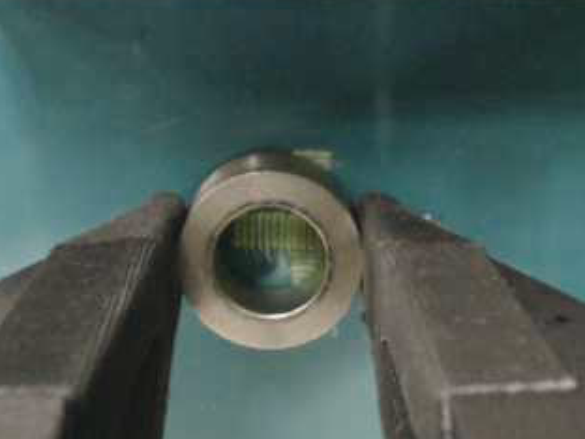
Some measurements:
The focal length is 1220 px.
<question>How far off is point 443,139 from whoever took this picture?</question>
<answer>6.5 inches</answer>
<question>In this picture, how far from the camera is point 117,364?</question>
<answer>4.4 inches</answer>
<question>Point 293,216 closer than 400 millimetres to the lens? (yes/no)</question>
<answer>yes</answer>
